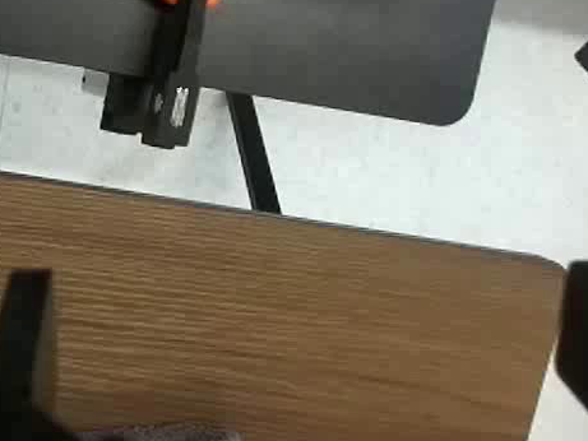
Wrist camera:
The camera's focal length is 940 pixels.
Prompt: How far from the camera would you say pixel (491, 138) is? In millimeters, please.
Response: 1320 mm

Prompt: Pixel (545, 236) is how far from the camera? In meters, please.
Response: 1.384 m

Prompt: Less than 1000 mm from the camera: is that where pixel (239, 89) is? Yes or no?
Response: yes

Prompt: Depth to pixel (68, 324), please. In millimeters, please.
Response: 484 mm

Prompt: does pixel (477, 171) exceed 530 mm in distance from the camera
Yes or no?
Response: yes

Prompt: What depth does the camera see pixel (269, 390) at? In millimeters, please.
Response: 533 mm

